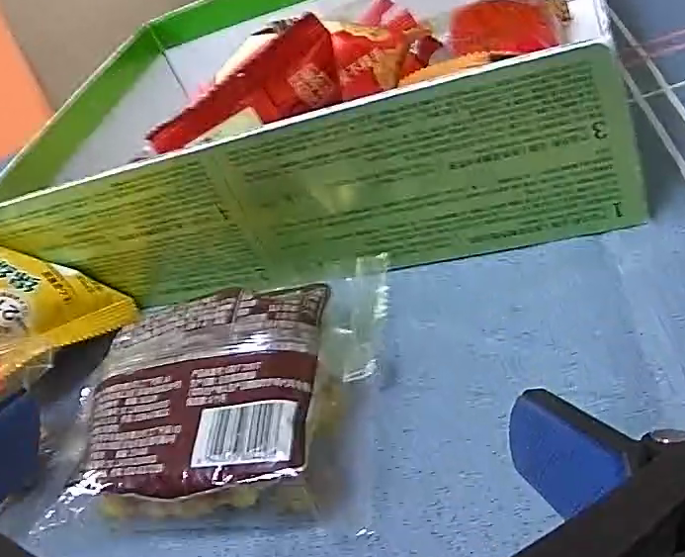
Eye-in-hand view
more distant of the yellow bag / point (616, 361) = The yellow bag.
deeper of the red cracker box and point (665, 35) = Not in this picture.
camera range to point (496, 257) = 246 mm.
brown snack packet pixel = (217, 411)
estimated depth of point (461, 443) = 194 mm.
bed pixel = No bed in this image.
